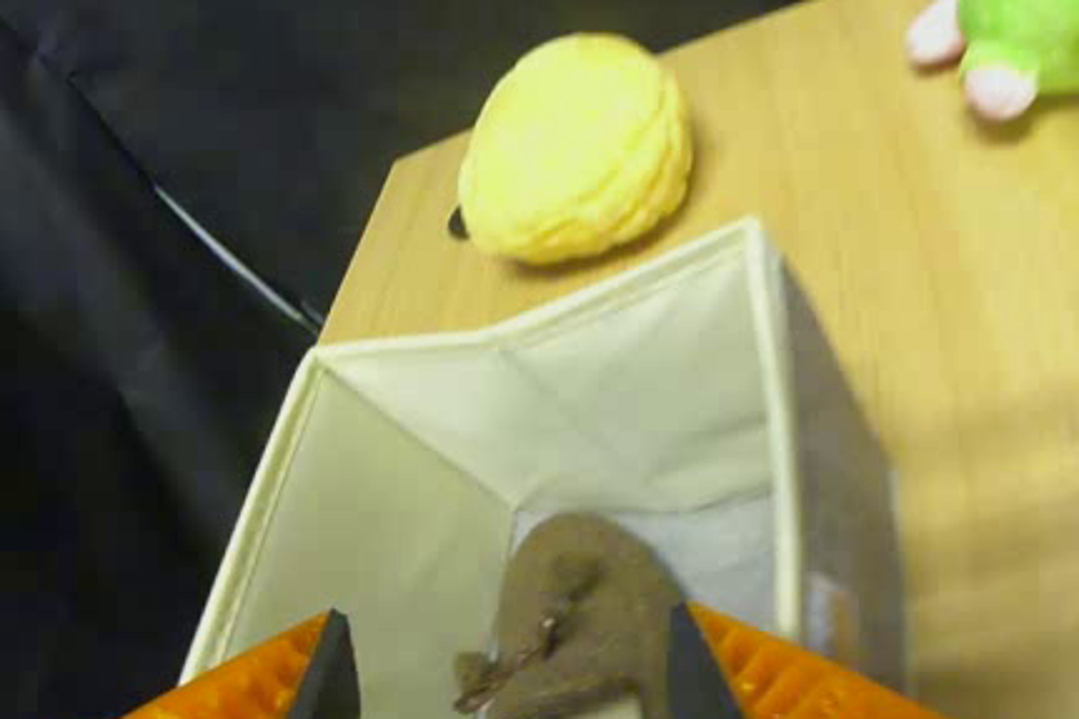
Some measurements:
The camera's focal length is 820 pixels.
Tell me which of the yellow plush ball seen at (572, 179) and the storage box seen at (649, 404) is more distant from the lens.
the yellow plush ball
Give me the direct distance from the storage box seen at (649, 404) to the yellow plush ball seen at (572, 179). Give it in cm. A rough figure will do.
22 cm
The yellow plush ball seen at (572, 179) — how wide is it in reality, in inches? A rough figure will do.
5 in
